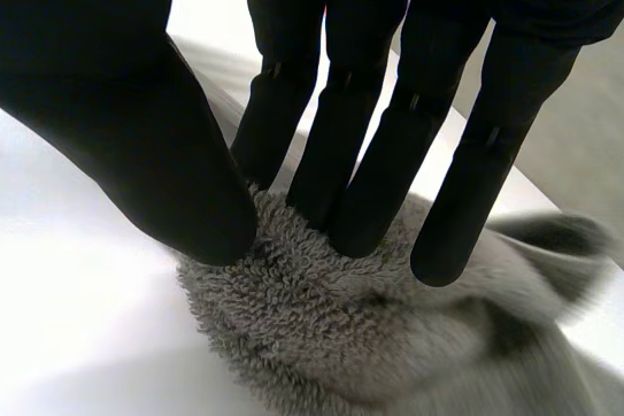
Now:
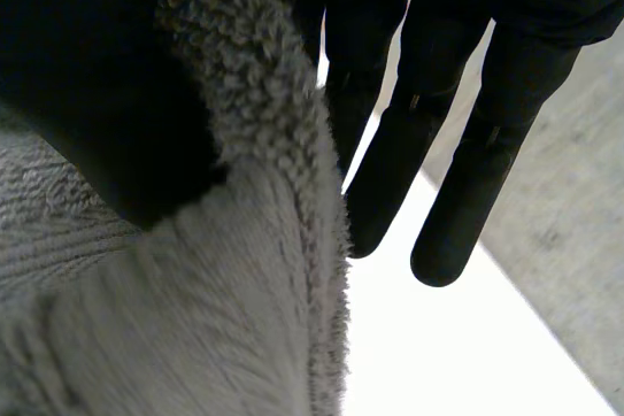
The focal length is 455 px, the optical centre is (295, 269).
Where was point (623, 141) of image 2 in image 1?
out of view
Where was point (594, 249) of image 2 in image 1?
out of view
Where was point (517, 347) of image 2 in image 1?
out of view
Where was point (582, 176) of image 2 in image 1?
out of view
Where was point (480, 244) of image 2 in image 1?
out of view
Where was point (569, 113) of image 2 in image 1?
out of view
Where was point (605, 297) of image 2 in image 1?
out of view
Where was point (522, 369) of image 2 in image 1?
out of view
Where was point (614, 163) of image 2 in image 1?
out of view
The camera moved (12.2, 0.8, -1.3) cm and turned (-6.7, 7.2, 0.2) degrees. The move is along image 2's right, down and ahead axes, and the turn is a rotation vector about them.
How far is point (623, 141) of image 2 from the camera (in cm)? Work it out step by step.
In image 1: out of view, so can't triangulate
Depth by eye ≈ 49.1 cm
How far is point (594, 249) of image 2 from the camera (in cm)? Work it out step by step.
In image 1: out of view, so can't triangulate
Depth by eye ≈ 52.5 cm
